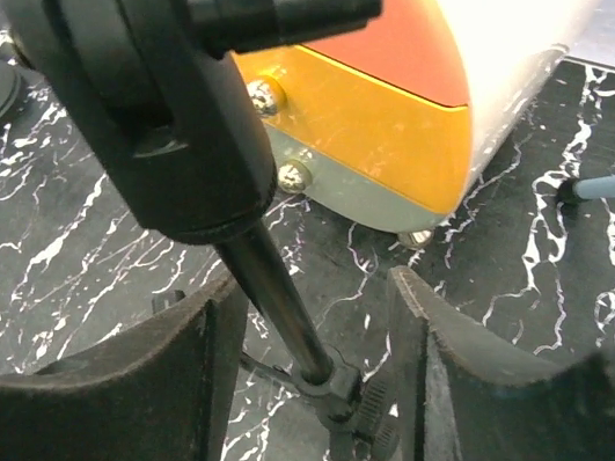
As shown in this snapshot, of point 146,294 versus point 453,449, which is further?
point 146,294

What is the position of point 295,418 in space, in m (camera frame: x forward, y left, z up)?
(0.320, 0.007, -0.119)

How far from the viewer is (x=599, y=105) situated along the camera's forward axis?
15.46 inches

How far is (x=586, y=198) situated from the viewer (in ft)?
1.083

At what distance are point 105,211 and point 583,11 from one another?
378 millimetres

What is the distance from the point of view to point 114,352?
0.087 m

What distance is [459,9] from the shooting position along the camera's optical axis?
6.95 inches

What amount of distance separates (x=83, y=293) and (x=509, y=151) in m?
0.348

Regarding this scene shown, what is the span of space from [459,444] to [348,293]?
29.1 centimetres

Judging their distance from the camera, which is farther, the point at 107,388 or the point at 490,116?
the point at 490,116

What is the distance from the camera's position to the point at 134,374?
0.074 m

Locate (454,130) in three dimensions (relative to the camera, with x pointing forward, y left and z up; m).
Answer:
(0.208, -0.063, 0.043)

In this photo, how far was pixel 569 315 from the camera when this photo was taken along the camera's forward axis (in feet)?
1.042

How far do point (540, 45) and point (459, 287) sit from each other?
0.552ft

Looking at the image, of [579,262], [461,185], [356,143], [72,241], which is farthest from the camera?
[72,241]

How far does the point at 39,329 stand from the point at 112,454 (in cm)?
36.7

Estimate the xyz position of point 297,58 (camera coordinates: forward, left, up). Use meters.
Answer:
(0.239, 0.005, 0.082)

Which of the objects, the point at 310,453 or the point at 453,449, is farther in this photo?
the point at 310,453

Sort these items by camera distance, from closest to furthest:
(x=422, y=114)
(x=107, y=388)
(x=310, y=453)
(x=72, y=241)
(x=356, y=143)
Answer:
1. (x=107, y=388)
2. (x=422, y=114)
3. (x=356, y=143)
4. (x=310, y=453)
5. (x=72, y=241)

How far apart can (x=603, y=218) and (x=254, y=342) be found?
26.3 centimetres

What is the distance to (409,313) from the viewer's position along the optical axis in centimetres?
10.3

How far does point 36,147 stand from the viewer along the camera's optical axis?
48.4 centimetres

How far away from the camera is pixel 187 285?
0.382 meters
